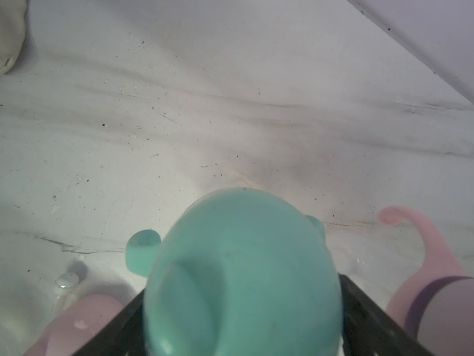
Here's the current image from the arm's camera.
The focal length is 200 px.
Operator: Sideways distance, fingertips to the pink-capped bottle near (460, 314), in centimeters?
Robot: right by 9.4
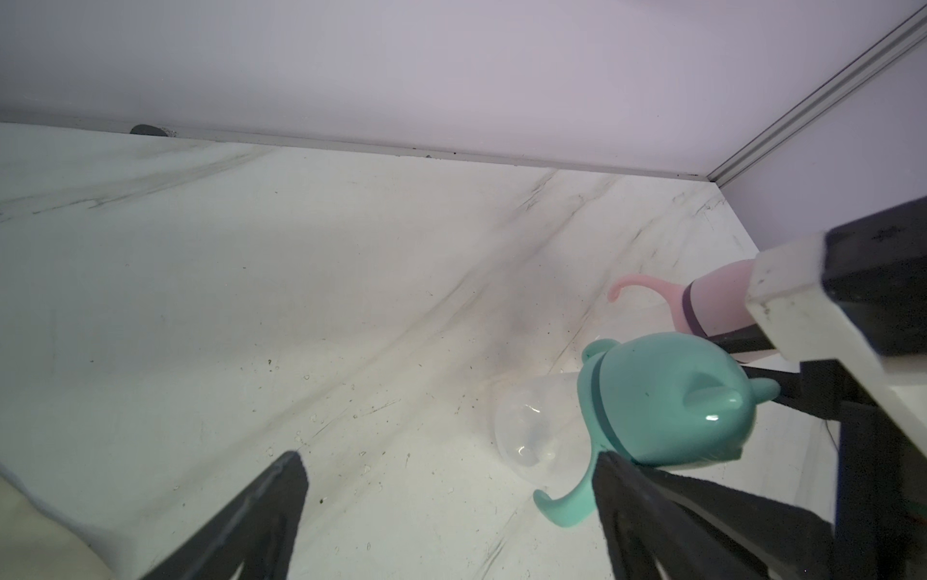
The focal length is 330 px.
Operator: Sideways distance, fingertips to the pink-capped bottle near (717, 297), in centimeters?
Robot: right by 19.1
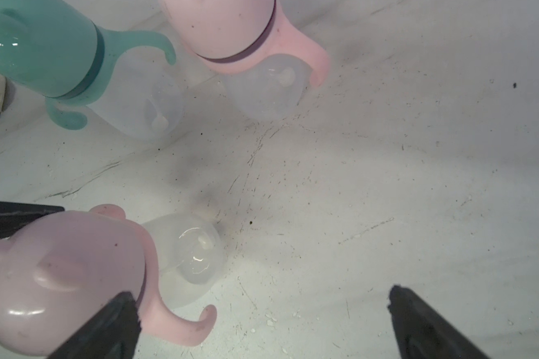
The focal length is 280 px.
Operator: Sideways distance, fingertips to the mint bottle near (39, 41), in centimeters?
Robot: left by 14.8
